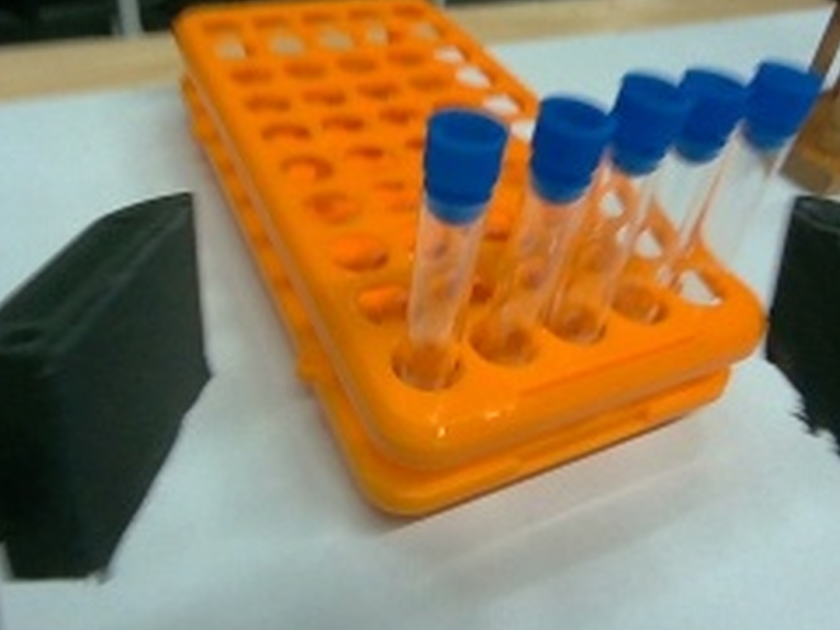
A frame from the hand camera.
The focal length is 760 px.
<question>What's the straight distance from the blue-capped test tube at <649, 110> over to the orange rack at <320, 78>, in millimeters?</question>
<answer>170 millimeters</answer>
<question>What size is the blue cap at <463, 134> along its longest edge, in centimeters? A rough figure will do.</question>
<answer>2 centimeters</answer>
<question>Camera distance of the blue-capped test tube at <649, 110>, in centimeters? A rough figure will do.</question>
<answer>16 centimeters</answer>
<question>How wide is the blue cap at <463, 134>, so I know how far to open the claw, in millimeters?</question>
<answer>15 millimeters</answer>
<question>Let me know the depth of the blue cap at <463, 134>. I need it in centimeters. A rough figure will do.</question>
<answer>15 centimeters</answer>
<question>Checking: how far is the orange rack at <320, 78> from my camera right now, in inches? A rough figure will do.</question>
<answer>12 inches</answer>
